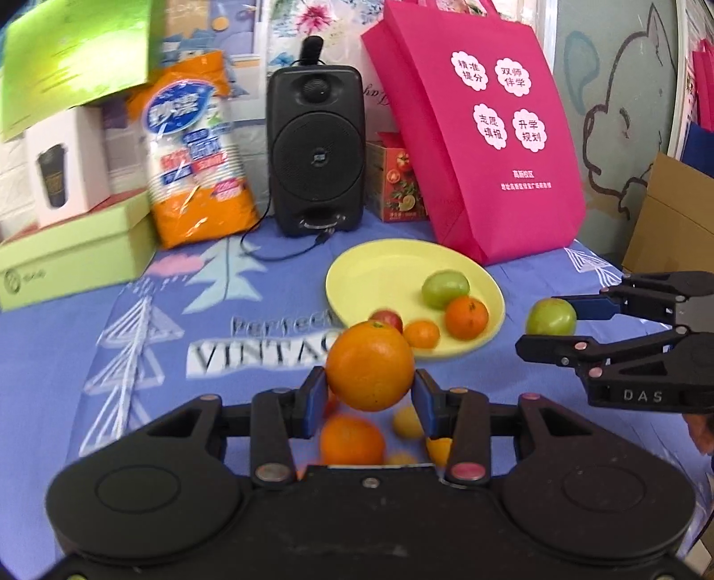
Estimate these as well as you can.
depth of the cardboard box located at (x=392, y=196)
Measure in centimeters. Answer: From the viewpoint of this photo, the cardboard box located at (x=392, y=196) is 47.0 centimetres away.
Tell me if the big orange located at (x=370, y=359) is wider than 2 centimetres. True or false? Answer: True.
closer one? the big orange located at (x=370, y=359) / the small orange located at (x=467, y=315) Answer: Measured from the camera, the closer of the big orange located at (x=370, y=359) and the small orange located at (x=467, y=315) is the big orange.
depth of the yellow plate
Measure in centimeters. Answer: The yellow plate sits 37.7 centimetres from the camera.
Please check if the small orange located at (x=467, y=315)'s width goes beyond 2 centimetres. True or false? Answer: True.
